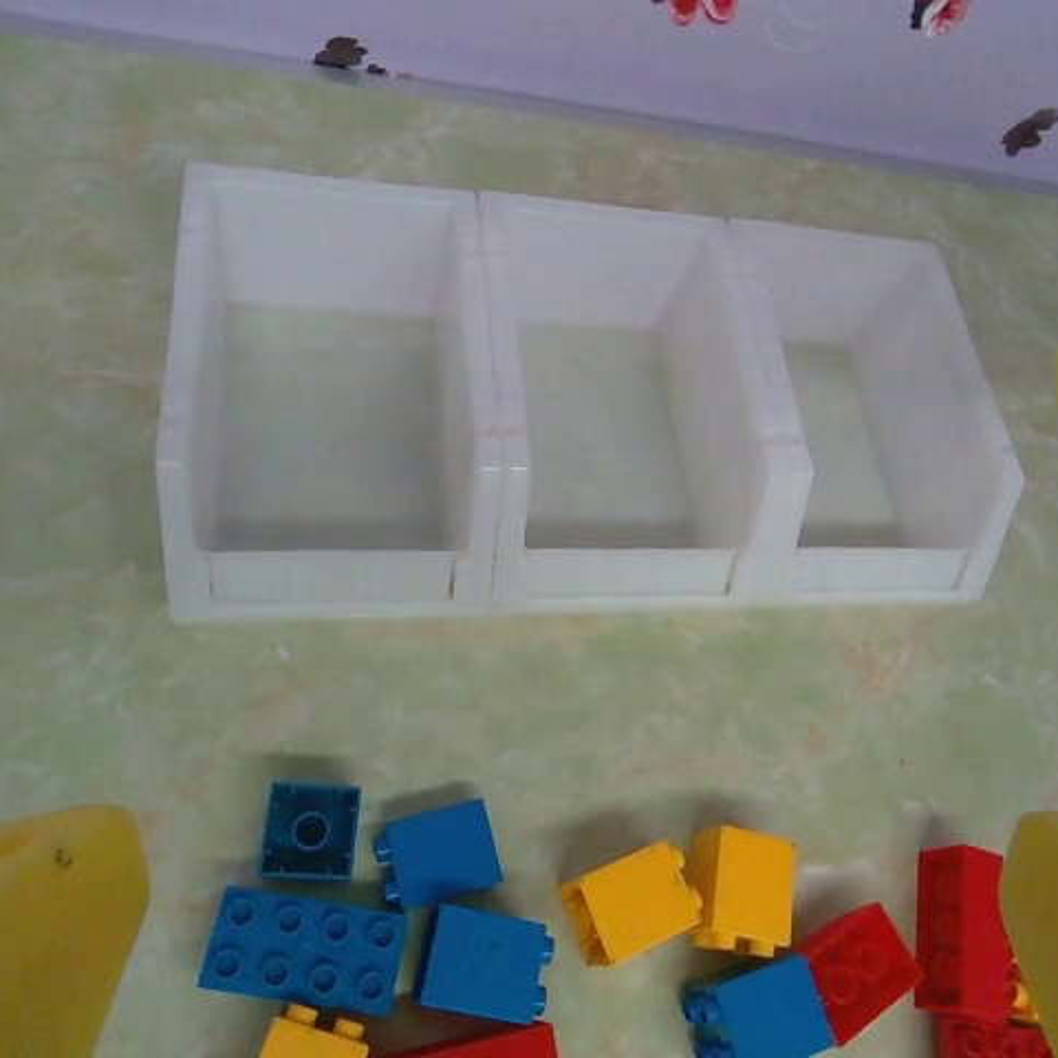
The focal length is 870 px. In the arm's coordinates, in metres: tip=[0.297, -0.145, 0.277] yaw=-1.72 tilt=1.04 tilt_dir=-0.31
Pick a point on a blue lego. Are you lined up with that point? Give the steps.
Blue lego: at (486, 957)
Going straight down, the gripper lands at: (387, 934)
Offset right in the image ≈ 0.033 m
Offset up in the image ≈ -0.006 m
Image right, in the arm's axes = (cos(yaw), sin(yaw)) = (cos(-1.72), sin(-1.72)) = (-0.149, -0.989)
Image up, in the arm's axes = (-sin(yaw), cos(yaw)) = (0.989, -0.149)
Move = offset right × image right + offset up × image up = 0.033 × (-0.149, -0.989) + (-0.006) × (0.989, -0.149) = (-0.011, -0.032) m
Target = tip + move = (0.297, -0.145) + (-0.011, -0.032) = (0.286, -0.177) m
Length of the move = √((-0.011)² + (-0.032)²) = 0.034 m
Lined up (within 0.02 m)? 0.034 ≥ 0.02, so no
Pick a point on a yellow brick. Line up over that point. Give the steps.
Yellow brick: at (638, 902)
Going straight down, the gripper lands at: (387, 934)
Offset right in the image ≈ 0.089 m
Offset up in the image ≈ 0.013 m
Image right, in the arm's axes = (cos(yaw), sin(yaw)) = (cos(-1.72), sin(-1.72)) = (-0.149, -0.989)
Image up, in the arm's axes = (-sin(yaw), cos(yaw)) = (0.989, -0.149)
Move = offset right × image right + offset up × image up = 0.089 × (-0.149, -0.989) + 0.013 × (0.989, -0.149) = (0.000, -0.090) m
Target = tip + move = (0.297, -0.145) + (0.000, -0.090) = (0.297, -0.235) m
Length of the move = √(0.000² + (-0.090)²) = 0.090 m
Lined up before the move (within 0.02 m)? 0.090 ≥ 0.02, so no
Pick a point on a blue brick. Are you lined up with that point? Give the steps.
Blue brick: at (281, 946)
Going straight down, the gripper lands at: (387, 934)
Offset right in the image ≈ -0.035 m
Offset up in the image ≈ -0.005 m
Image right, in the arm's axes = (cos(yaw), sin(yaw)) = (cos(-1.72), sin(-1.72)) = (-0.149, -0.989)
Image up, in the arm's axes = (-sin(yaw), cos(yaw)) = (0.989, -0.149)
Move = offset right × image right + offset up × image up = -0.035 × (-0.149, -0.989) + (-0.005) × (0.989, -0.149) = (0.000, 0.035) m
Target = tip + move = (0.297, -0.145) + (0.000, 0.035) = (0.297, -0.110) m
Length of the move = √(0.000² + 0.035²) = 0.035 m
Lined up (within 0.02 m)? 0.035 ≥ 0.02, so no
